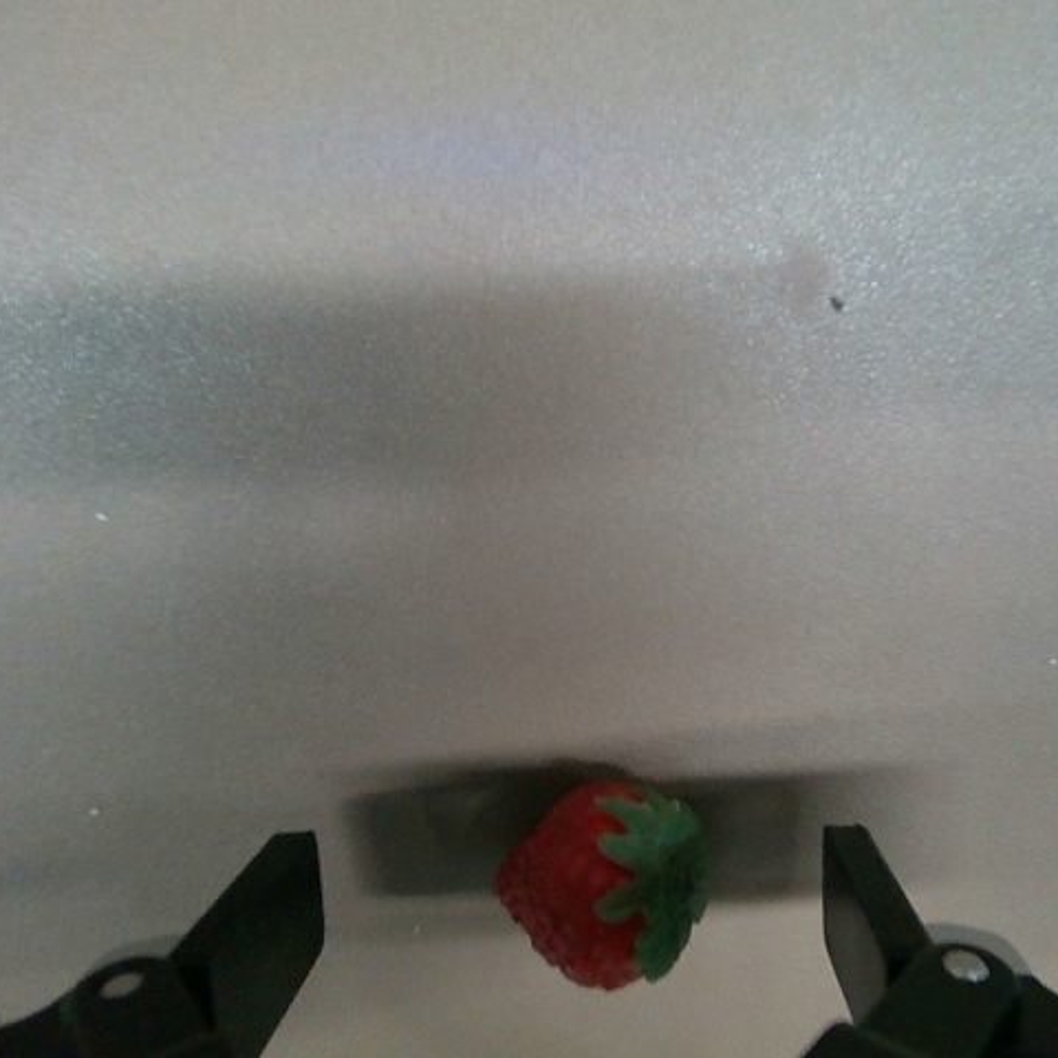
To fit around the strawberry, the fingers should spread 3.1 cm.
The strawberry appears at a camera distance of 13.7 cm.
